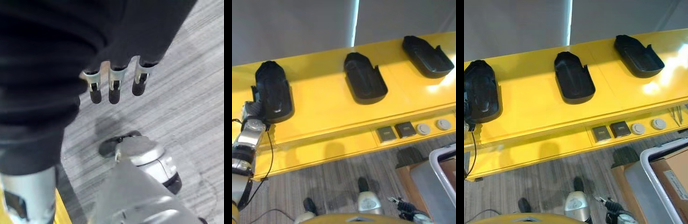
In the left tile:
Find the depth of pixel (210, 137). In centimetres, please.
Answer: 57.9cm
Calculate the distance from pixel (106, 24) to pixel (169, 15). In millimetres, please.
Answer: 31mm
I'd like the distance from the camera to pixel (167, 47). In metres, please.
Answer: 0.113m
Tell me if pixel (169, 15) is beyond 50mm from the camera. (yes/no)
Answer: yes
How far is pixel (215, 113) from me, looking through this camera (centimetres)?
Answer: 58.4cm
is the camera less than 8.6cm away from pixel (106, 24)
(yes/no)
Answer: yes
